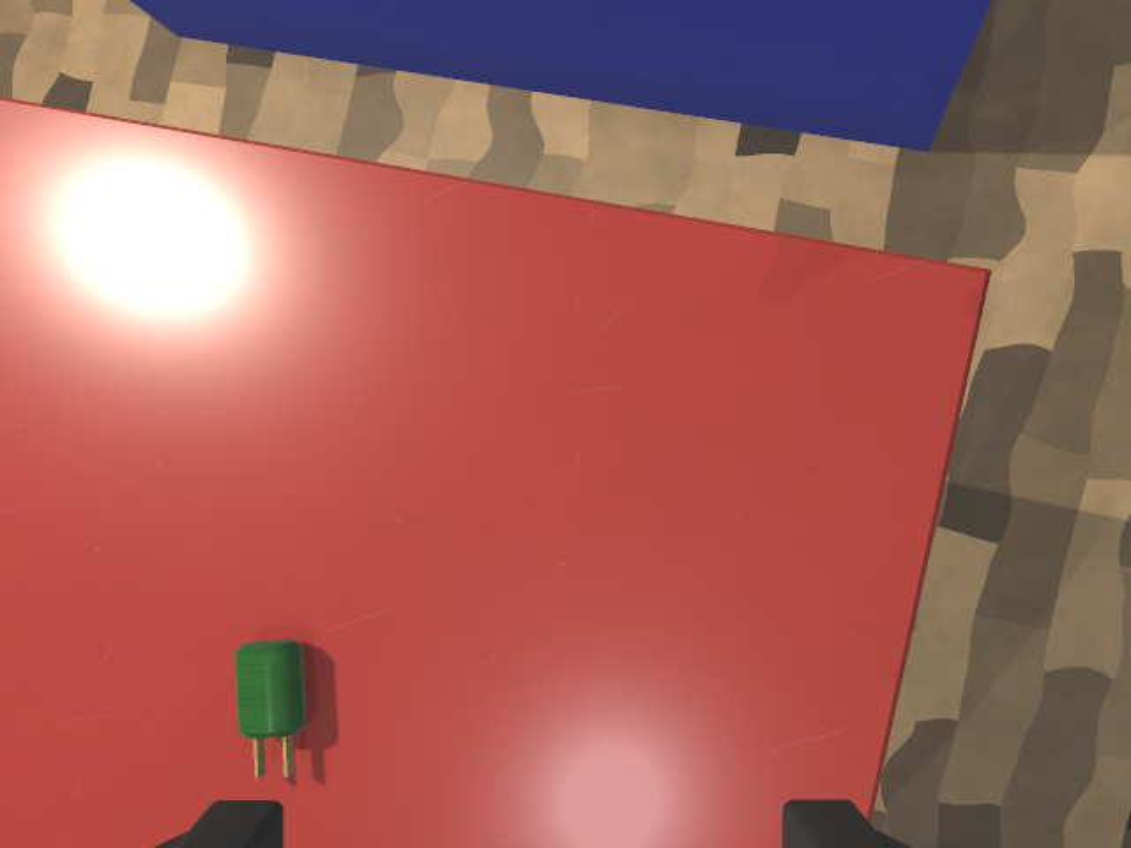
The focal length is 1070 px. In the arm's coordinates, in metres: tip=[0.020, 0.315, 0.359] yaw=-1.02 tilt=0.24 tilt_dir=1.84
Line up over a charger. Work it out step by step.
Charger: at (271, 696)
Spot straight below the gripper: (707, 599)
Error right in the picture: about -0.171 m
Error up in the picture: about -0.040 m
Picture right, in the arm's axes = (cos(yaw), sin(yaw)) = (cos(-1.02), sin(-1.02)) = (0.523, -0.852)
Picture up, in the arm's axes = (-sin(yaw), cos(yaw)) = (0.852, 0.523)
Move = error right * picture right + error up * picture up = -0.171 * (0.523, -0.852) + (-0.040) * (0.852, 0.523) = (-0.124, 0.125) m
New position = tip + move = (0.020, 0.315) + (-0.124, 0.125) = (-0.104, 0.440) m
Length of the move = sqrt((-0.124)^2 + 0.125^2) = 0.176 m
Lined up to begin with (within 0.02 m)? 0.176 >= 0.02, so no
